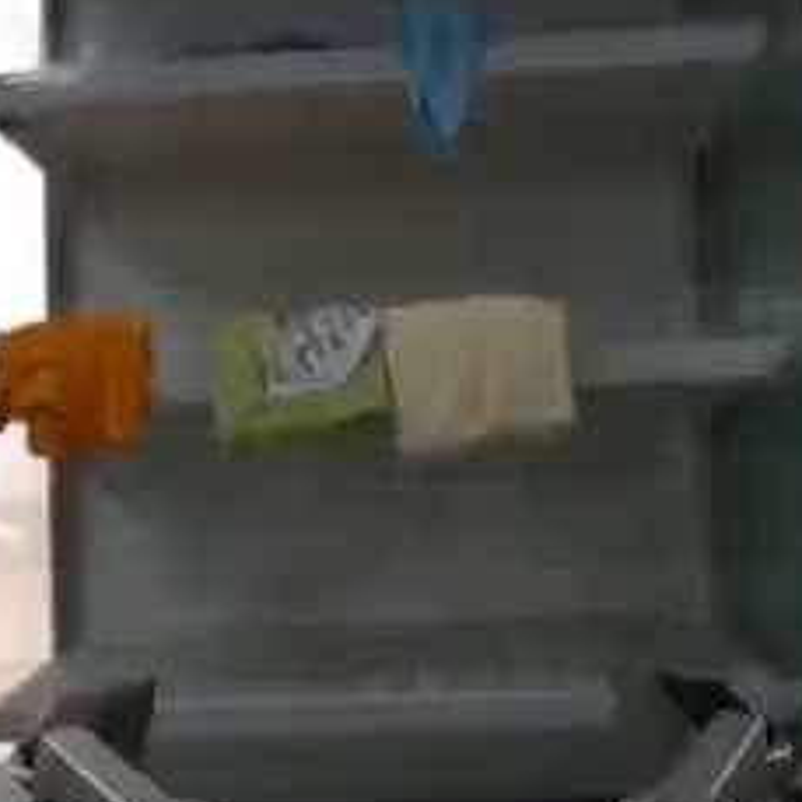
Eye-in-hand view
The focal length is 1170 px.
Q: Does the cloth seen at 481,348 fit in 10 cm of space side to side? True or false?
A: false
